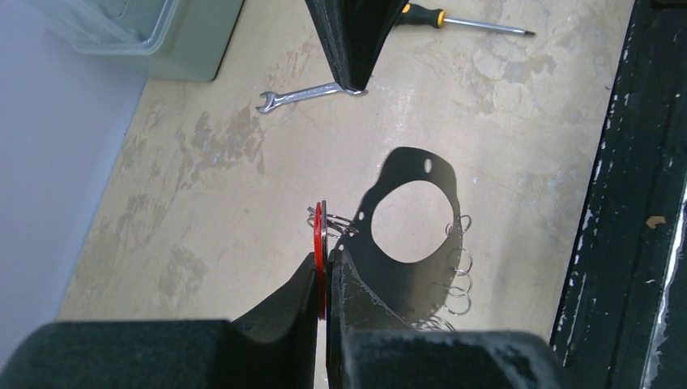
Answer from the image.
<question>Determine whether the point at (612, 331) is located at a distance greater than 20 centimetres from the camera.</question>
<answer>Yes.</answer>
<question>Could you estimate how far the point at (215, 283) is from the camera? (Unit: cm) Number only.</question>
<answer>46</answer>
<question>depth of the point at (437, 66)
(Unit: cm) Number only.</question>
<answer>40</answer>
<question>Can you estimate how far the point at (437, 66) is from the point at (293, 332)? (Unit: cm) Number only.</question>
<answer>39</answer>
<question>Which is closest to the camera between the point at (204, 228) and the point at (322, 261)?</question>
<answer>point at (322, 261)</answer>
